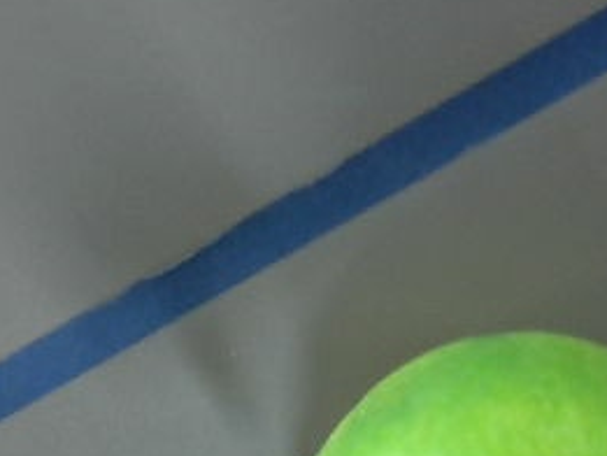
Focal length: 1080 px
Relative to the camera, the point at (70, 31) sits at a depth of 7.7 inches.
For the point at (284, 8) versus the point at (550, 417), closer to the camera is the point at (550, 417).
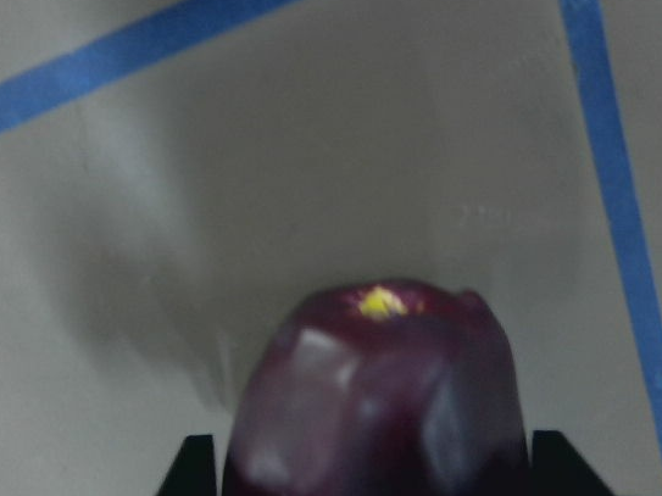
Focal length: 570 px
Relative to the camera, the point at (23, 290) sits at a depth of 6.0 inches.
